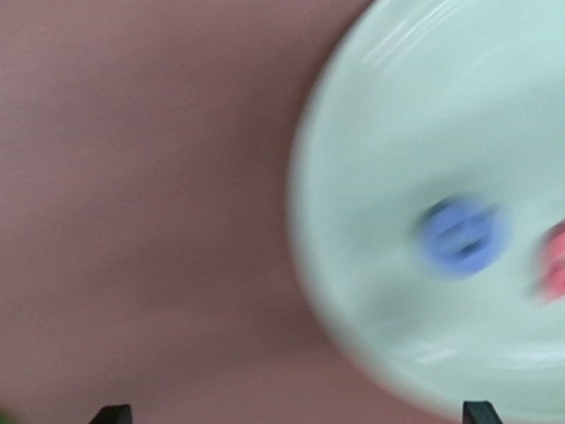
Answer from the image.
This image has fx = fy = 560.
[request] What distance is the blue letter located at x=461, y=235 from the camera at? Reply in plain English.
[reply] 21.3 cm, roughly.
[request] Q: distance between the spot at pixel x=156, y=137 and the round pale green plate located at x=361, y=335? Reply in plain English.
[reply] It's about 11.1 cm.
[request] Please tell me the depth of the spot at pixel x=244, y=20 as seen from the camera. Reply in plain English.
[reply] Around 20.1 cm.
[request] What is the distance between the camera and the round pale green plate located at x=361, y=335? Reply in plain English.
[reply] Looks like 21.4 cm.
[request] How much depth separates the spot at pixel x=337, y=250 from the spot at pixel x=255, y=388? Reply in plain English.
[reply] That's about 5.6 cm.
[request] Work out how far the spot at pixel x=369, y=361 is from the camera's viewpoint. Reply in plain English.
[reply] Maybe 25.2 cm.
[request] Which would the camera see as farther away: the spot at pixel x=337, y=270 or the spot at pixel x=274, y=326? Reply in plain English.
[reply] The spot at pixel x=274, y=326 is farther.
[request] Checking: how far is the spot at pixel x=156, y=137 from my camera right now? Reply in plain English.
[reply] The depth is 22.3 cm.
